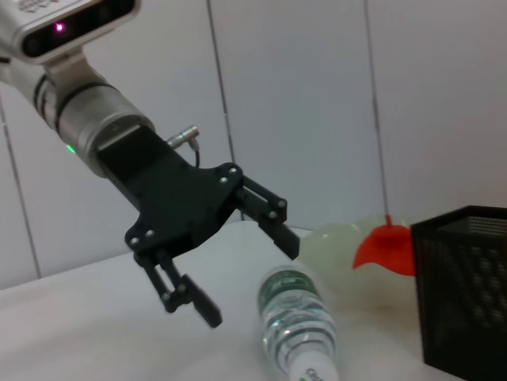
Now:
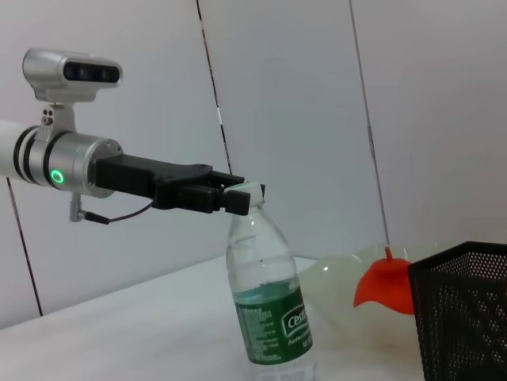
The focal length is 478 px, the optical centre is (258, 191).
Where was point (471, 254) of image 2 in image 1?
[471, 218]
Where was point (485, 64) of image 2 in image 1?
[491, 35]
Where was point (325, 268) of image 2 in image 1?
[325, 235]
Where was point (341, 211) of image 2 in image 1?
[340, 182]
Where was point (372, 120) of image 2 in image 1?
[375, 90]
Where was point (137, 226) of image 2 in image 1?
hidden
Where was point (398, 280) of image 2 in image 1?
[397, 245]
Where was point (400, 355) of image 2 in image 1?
[397, 315]
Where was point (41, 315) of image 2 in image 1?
[39, 277]
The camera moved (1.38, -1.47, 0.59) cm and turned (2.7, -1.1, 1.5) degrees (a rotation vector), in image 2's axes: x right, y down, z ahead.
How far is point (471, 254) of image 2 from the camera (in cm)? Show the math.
Same point in image 1: (471, 218)
Lens distortion: small
Without the rotation = (471, 218) rotated by (-2.7, 1.1, -1.5) degrees = (484, 235)
Parallax in y = 235 − 254 = -19 px
Pixels from centre = 235 − 191 = 44 px
Depth = (focal length × move down − pixels from centre × move ahead) ÷ parallax = (478 × (-1.47) − 44 × 0.59) ÷ (-19) = (-702.66 − 25.96) ÷ (-19) = -728.62 ÷ (-19) = 38.3 cm
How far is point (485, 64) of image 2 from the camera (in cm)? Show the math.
Same point in image 1: (491, 35)
Lens distortion: small
Without the rotation = (491, 35) rotated by (-2.7, 1.1, -1.5) degrees = (495, 52)
Parallax in y = 52 − 64 = -12 px
Pixels from centre = 52 − 191 = -139 px
Depth = (focal length × move down − pixels from centre × move ahead) ÷ parallax = (478 × (-1.47) − (-139) × 0.59) ÷ (-12) = (-702.66 − (-82.01)) ÷ (-12) = -620.65 ÷ (-12) = 51.7 cm
